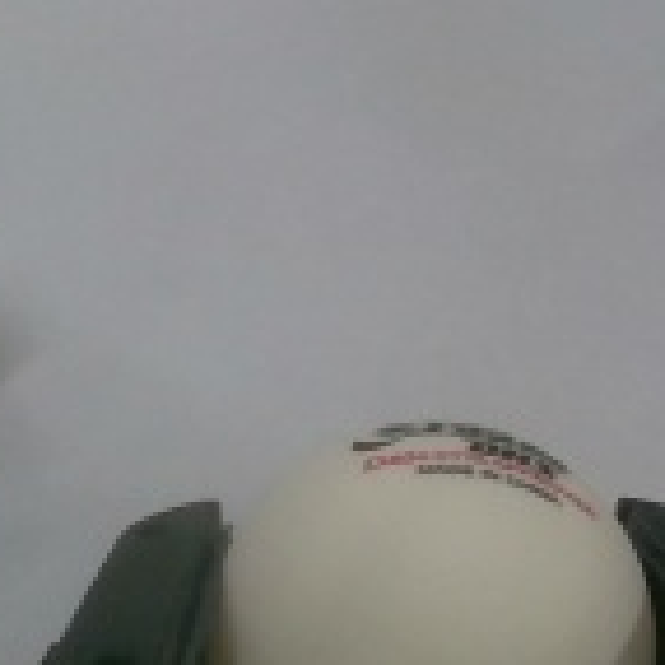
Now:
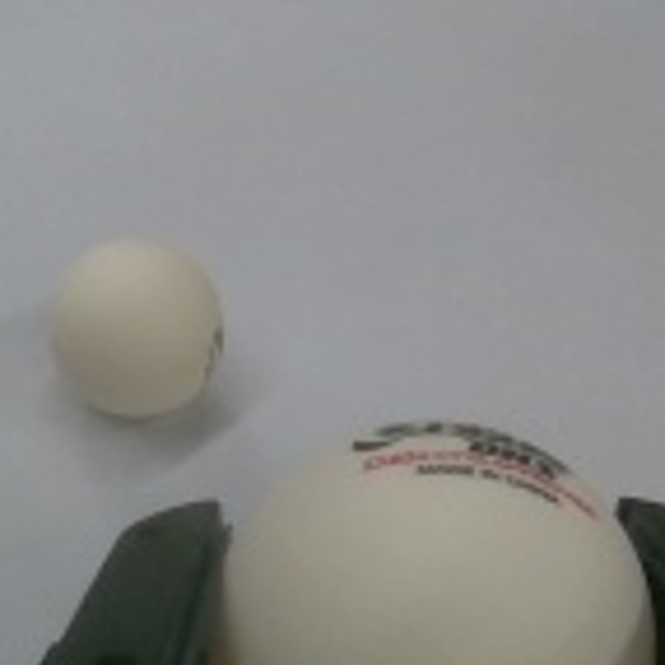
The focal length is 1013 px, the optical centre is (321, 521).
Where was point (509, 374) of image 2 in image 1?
[313, 321]
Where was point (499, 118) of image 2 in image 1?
[312, 45]
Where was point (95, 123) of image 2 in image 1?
out of view
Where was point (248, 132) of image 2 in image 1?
[27, 61]
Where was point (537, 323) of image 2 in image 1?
[346, 264]
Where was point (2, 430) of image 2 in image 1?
out of view
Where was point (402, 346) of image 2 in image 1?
[193, 294]
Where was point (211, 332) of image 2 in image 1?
out of view
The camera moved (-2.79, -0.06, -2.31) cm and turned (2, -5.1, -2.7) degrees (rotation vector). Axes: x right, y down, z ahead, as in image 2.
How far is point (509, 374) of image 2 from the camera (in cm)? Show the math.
In image 1: (313, 321)
Lens distortion: small
Without the rotation = (313, 321) rotated by (-2, 5.1, 2.7) degrees = (412, 359)
Disparity in x = 412 − 509 = -97 px
Pixels from centre = 412 − 321 = 91 px
Depth = (focal length × move right − pixels from centre × move ahead) / disparity = (1013 × (-2.79) − 91 × (-2.31)) / (-97) = (-2826.27 − (-210.21)) / (-97) = -2616.06 / (-97) = 27.0 cm
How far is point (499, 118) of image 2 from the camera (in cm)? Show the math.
In image 1: (312, 45)
Lens distortion: small
Without the rotation = (312, 45) rotated by (-2, 5.1, 2.7) degrees = (423, 88)
Disparity in x = 423 − 499 = -76 px
Pixels from centre = 423 − 321 = 102 px
Depth = (focal length × move right − pixels from centre × move ahead) / disparity = (1013 × (-2.79) − 102 × (-2.31)) / (-76) = (-2826.27 − (-235.62)) / (-76) = -2590.65 / (-76) = 34.1 cm
